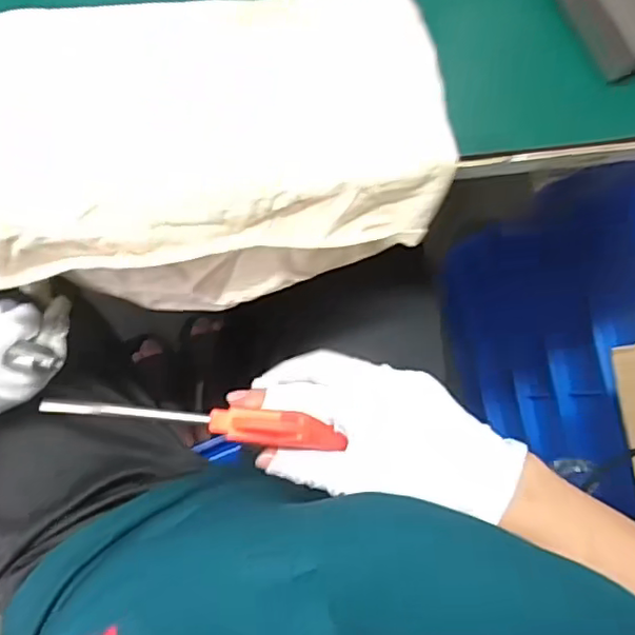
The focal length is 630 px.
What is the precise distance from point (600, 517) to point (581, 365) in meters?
0.448

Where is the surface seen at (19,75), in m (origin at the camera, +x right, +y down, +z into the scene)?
(-0.146, -0.118, 0.296)

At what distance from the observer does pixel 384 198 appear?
343 mm

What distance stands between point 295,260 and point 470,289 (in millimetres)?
550

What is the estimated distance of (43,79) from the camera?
0.989 ft

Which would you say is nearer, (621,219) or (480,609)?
(480,609)

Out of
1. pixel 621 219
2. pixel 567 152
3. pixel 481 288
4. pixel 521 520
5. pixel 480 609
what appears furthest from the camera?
pixel 481 288

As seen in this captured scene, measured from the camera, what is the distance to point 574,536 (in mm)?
325

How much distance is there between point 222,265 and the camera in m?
0.367

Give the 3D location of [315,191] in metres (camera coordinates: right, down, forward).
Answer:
(-0.002, -0.065, 0.327)

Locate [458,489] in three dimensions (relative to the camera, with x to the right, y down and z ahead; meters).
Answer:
(0.070, 0.087, 0.326)

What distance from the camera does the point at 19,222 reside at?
0.302 metres

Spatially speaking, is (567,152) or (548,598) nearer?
(548,598)

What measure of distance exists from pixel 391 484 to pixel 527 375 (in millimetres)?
563

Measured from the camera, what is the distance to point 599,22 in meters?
0.351

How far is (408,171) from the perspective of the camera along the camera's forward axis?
13.17 inches

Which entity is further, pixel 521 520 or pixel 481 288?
pixel 481 288

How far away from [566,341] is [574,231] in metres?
0.130

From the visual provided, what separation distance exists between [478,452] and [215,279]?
0.176m

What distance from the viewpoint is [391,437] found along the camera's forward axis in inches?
13.60

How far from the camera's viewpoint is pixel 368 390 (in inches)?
14.07

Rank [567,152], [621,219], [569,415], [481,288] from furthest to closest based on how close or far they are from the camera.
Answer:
[481,288] → [569,415] → [621,219] → [567,152]

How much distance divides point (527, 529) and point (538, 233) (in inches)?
20.91
